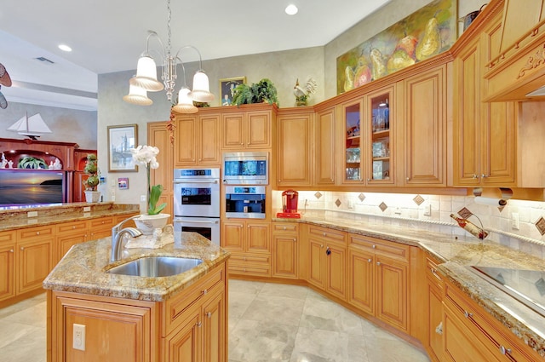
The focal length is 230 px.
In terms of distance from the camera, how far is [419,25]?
2.60 metres

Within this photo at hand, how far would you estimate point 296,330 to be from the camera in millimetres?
2311

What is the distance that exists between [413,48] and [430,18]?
0.97 ft

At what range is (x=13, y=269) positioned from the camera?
2.76 meters

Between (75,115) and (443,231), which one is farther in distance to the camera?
(75,115)

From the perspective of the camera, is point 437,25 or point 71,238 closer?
point 437,25

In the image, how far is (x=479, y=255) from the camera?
163 centimetres

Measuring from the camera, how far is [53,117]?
665 centimetres

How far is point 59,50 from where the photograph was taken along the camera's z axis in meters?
3.82

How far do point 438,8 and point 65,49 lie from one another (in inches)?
207

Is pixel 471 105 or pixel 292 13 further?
pixel 292 13

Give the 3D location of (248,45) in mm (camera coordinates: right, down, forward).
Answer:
(-385, -2149, 3721)

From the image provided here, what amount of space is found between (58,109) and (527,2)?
9338mm

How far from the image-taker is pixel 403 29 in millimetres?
2746

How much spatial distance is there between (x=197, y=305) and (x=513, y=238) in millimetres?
2304

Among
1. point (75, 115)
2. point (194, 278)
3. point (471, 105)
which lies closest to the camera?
point (194, 278)

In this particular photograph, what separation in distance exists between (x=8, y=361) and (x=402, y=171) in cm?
382

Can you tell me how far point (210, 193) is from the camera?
3598mm

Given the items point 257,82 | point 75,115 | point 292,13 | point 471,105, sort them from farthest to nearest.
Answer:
point 75,115
point 257,82
point 292,13
point 471,105

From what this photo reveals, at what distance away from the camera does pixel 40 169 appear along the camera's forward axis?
20.5ft

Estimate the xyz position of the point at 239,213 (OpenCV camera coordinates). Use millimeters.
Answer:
(-492, 485, 3518)

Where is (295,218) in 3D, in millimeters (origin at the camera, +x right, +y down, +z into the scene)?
(324, 537, 3363)

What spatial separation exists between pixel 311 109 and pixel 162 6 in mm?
2285
